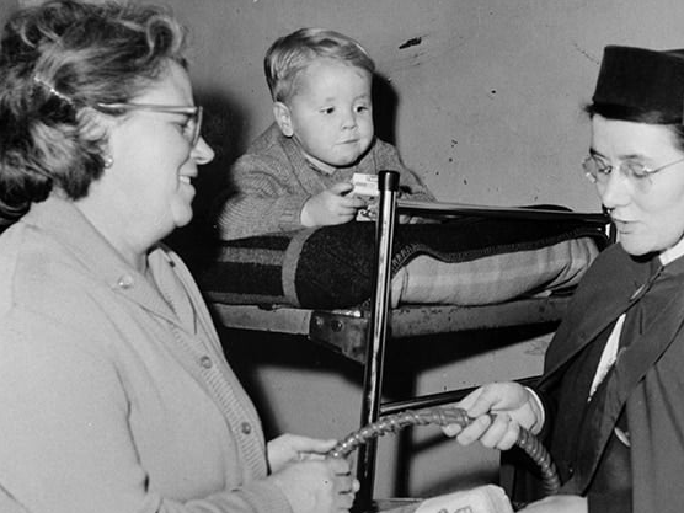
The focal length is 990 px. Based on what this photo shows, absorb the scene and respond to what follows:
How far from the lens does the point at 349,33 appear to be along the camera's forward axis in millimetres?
2787

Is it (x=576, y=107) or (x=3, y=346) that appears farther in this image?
(x=576, y=107)

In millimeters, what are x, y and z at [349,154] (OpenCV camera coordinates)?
(18, -230, 2237)

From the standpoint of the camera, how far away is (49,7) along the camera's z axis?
1342 mm

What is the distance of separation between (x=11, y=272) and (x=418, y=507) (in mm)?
632

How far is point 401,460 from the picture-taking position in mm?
2785

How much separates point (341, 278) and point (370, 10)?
49.0 inches

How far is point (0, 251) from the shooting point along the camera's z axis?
1.27 meters

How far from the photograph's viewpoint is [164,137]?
1345 mm

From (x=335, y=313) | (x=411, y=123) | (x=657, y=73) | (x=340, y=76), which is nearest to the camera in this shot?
(x=657, y=73)

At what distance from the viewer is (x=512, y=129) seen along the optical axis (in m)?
2.50

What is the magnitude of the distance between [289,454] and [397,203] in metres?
0.46

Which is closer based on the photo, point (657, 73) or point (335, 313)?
point (657, 73)

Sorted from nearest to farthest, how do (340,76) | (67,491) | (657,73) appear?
1. (67,491)
2. (657,73)
3. (340,76)

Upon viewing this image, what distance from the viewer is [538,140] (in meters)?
2.46

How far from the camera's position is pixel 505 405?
67.8 inches

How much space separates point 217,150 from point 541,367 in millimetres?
1227

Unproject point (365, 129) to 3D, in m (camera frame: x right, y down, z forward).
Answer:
(0.05, -0.28, 2.23)

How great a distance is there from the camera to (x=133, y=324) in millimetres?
1283

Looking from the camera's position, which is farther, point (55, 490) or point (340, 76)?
point (340, 76)

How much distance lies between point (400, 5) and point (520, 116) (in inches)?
18.8

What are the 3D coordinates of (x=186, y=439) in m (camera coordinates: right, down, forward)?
(-0.20, 0.24, 1.30)

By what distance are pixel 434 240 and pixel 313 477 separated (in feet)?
1.88
